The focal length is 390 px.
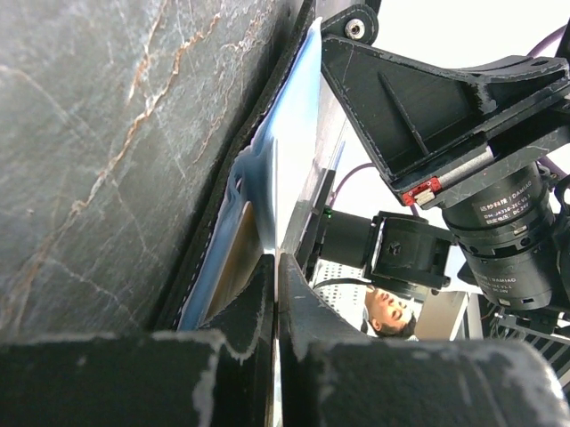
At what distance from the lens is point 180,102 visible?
3.23 inches

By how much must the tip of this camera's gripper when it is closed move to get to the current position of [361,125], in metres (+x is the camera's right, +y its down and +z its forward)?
(0.043, -0.066, 0.055)

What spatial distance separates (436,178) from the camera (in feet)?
0.64

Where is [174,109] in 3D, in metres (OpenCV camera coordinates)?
(-0.023, -0.022, 0.081)

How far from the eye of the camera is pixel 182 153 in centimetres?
8.9

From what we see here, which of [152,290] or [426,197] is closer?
[152,290]

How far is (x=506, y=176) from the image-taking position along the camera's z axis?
204 millimetres

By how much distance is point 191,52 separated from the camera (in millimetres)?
82

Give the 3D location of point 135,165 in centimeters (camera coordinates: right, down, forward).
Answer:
(-2.8, -0.9, 7.2)

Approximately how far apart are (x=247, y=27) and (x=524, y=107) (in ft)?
0.50

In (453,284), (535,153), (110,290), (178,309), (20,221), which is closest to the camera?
(20,221)

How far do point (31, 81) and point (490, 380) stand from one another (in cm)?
5.8

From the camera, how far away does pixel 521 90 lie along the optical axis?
19.3 cm

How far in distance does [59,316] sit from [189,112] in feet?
0.16

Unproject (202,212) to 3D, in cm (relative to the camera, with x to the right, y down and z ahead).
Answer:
(-2.4, 0.0, 11.1)

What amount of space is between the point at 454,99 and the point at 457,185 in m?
0.04

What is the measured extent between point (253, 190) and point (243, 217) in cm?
1.0

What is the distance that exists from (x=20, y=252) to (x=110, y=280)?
2.4 centimetres

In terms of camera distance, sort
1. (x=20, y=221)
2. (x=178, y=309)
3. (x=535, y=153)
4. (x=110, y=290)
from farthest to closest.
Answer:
1. (x=535, y=153)
2. (x=178, y=309)
3. (x=110, y=290)
4. (x=20, y=221)

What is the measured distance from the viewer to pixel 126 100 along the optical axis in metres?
0.06

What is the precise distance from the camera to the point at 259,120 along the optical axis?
0.12 metres

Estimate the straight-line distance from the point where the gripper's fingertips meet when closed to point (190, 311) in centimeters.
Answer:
5.3

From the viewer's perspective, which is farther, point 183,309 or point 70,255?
point 183,309

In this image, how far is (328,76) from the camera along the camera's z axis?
0.20 metres

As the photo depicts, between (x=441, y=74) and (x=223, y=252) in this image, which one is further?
(x=441, y=74)

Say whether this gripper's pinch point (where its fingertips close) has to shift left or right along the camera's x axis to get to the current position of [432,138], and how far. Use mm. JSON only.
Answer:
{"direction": "right", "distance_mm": 81}

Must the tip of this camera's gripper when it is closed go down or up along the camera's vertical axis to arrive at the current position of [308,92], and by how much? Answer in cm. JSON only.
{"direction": "up", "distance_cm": 6.9}
